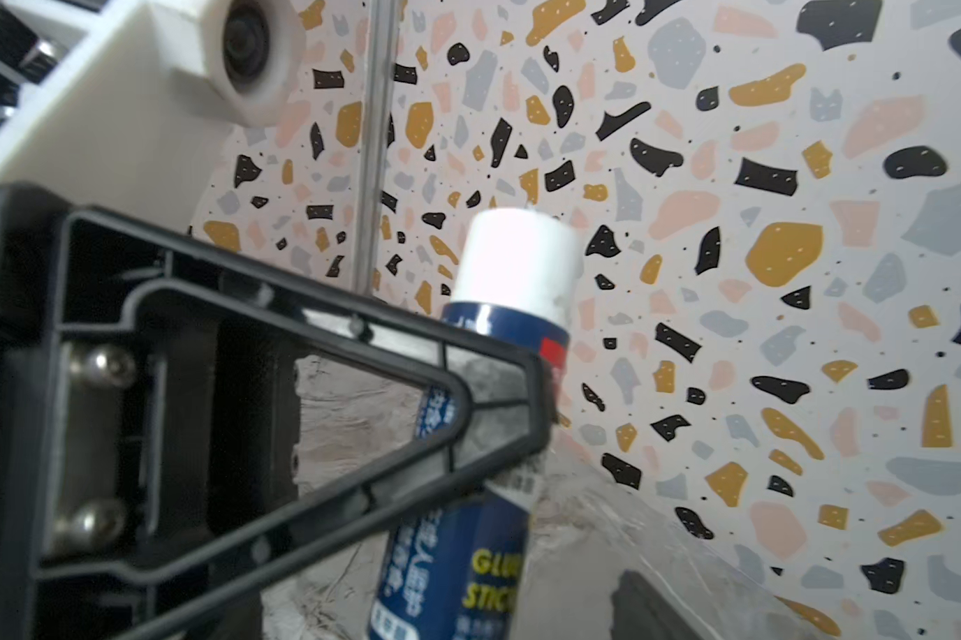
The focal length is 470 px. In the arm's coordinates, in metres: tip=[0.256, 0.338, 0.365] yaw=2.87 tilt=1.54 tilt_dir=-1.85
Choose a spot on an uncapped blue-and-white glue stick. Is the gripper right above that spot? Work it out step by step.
Uncapped blue-and-white glue stick: at (453, 569)
Where the gripper would land: (433, 598)
Gap right in the picture ≈ 0.000 m
Gap up in the picture ≈ -0.010 m (measured in the arm's xy plane; from this camera angle, the point appears above the landing spot)
Picture right, in the arm's axes = (cos(yaw), sin(yaw)) = (cos(2.87), sin(2.87)) = (-0.963, 0.268)
Picture up, in the arm's axes = (-sin(yaw), cos(yaw)) = (-0.268, -0.963)
Move = gap right × picture right + gap up × picture up = 0.000 × (-0.963, 0.268) + (-0.010) × (-0.268, -0.963) = (0.003, 0.010) m
New position = tip + move = (0.256, 0.338) + (0.003, 0.010) = (0.259, 0.348) m
Length of the move = √(0.003² + 0.010²) = 0.010 m
Lined up (within 0.02 m)? 0.010 < 0.02, so yes
